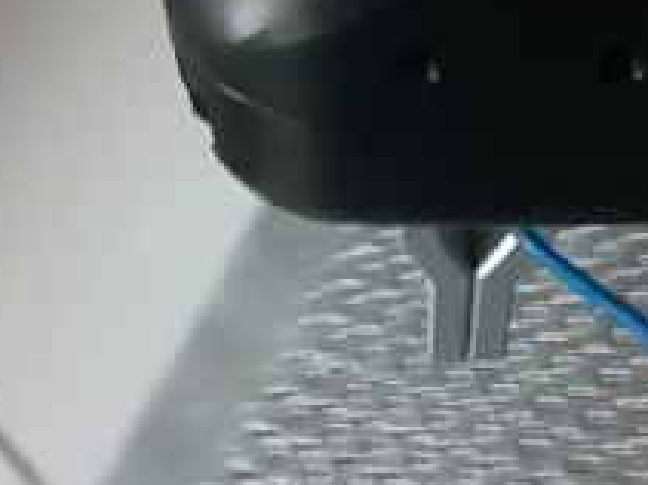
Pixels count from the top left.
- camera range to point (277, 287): 18 in.
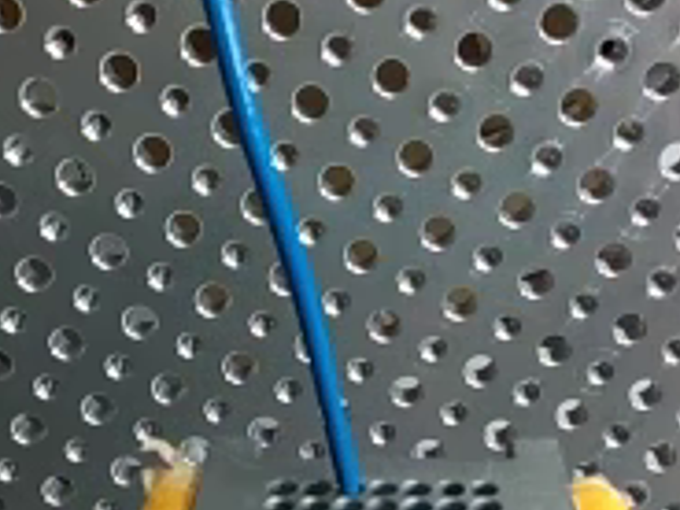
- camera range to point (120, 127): 11 in.
